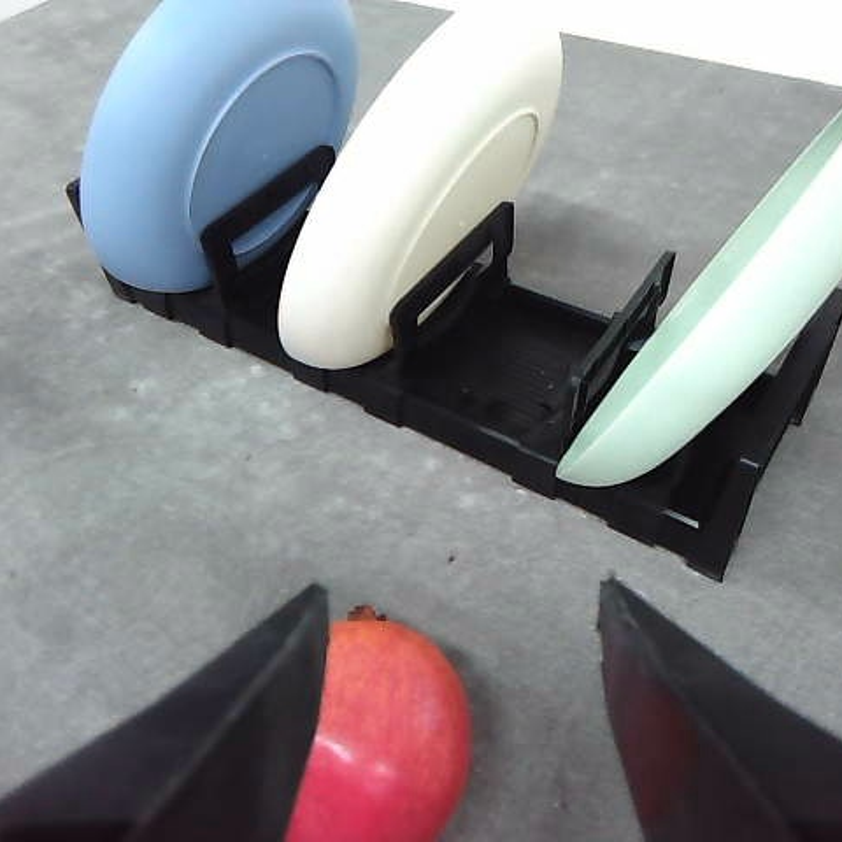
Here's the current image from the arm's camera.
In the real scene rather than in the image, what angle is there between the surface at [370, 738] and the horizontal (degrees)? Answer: 20°
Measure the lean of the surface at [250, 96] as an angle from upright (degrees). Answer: 24°
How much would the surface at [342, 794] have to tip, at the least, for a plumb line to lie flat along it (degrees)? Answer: 49°
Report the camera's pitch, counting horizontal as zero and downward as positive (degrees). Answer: 48°
